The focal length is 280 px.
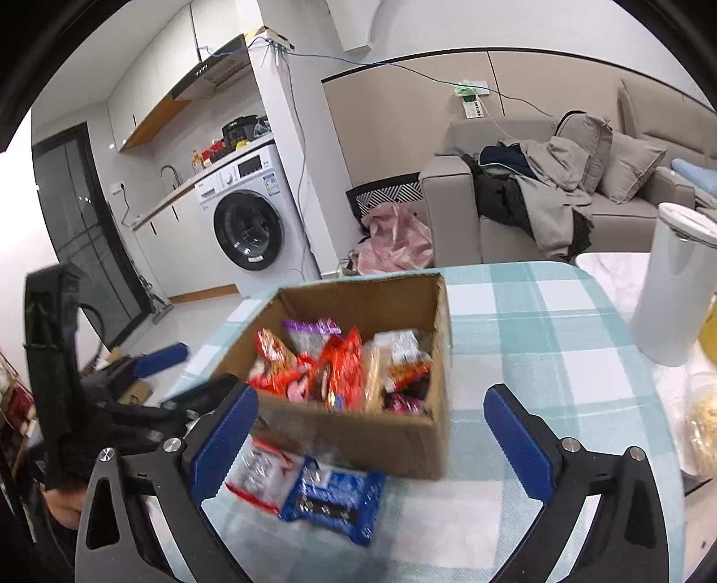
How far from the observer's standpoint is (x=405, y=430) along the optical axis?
153 mm

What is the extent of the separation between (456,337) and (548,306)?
15.5 cm

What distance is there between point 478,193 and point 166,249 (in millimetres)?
2498

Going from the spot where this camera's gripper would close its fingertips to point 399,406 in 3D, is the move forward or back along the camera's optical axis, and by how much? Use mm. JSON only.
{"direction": "forward", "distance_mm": 97}

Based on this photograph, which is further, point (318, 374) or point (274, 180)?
point (274, 180)

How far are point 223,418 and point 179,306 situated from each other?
296.3 cm

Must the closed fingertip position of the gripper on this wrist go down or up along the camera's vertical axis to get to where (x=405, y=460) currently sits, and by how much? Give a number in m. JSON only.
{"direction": "down", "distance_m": 0.076}

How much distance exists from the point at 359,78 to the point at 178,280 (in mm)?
2353

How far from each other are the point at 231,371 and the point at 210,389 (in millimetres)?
122

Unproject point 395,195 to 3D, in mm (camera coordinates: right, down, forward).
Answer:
(180, -888, 2001)

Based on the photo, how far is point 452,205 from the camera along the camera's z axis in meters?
1.19

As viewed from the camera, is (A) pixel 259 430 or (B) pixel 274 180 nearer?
(A) pixel 259 430

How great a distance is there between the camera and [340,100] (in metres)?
1.57

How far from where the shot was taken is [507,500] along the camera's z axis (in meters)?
0.17

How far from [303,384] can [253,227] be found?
1688 mm

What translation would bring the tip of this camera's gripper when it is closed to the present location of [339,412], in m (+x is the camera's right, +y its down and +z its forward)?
(-0.021, 0.027, 0.035)

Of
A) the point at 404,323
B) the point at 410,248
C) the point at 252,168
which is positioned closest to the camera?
the point at 404,323

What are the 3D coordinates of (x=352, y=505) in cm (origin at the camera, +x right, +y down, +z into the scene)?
(-1.6, 15.8, 18.3)

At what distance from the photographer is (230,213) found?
1.52m

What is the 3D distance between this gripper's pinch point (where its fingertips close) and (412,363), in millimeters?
121

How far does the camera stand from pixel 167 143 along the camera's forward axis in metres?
1.80

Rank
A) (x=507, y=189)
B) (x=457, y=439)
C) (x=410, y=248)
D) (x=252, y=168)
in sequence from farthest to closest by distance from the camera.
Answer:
(x=410, y=248)
(x=252, y=168)
(x=507, y=189)
(x=457, y=439)

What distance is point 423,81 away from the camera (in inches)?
54.98

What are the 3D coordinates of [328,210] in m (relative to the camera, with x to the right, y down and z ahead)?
(-0.276, -0.635, 1.657)

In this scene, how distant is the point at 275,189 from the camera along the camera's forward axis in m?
1.42

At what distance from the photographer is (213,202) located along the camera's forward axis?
1.49m

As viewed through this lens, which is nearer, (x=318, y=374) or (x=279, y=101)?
(x=318, y=374)
